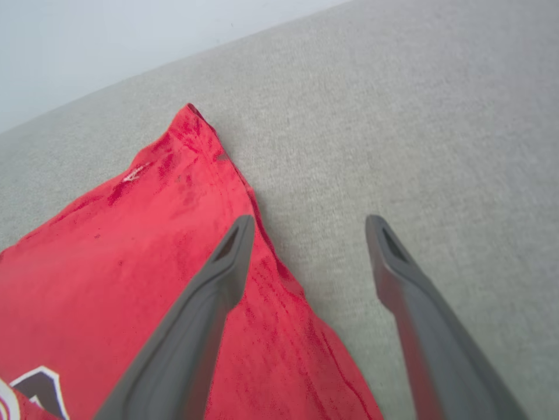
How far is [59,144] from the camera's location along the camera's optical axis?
0.350 metres

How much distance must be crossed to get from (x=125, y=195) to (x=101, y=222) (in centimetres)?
2.6

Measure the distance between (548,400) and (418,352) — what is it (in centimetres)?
10.2

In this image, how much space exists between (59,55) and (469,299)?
75.6 cm

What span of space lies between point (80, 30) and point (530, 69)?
68.2cm

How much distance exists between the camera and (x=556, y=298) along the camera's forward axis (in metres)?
0.118

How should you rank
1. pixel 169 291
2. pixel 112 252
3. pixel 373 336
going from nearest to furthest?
pixel 373 336
pixel 169 291
pixel 112 252

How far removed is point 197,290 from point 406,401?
11.4 cm

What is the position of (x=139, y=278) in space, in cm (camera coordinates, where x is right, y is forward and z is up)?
(-8.7, 18.5, -4.3)

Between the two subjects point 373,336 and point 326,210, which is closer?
point 373,336

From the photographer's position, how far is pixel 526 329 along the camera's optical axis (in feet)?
0.386

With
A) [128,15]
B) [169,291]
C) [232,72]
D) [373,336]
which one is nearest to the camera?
[373,336]

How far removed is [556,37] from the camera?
200 mm

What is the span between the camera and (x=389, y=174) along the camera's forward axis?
0.592 ft

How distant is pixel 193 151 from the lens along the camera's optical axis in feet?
0.755

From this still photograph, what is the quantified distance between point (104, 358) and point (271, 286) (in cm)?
10.1

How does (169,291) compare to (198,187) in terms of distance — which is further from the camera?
(198,187)

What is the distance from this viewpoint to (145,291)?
178mm

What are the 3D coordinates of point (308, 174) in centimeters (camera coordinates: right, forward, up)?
(2.1, 19.9, 2.5)

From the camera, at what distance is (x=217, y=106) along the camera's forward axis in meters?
0.280

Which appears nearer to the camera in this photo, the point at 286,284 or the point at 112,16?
the point at 286,284

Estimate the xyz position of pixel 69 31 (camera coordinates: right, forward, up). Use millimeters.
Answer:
(-383, 530, 325)

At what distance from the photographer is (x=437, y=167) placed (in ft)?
0.565
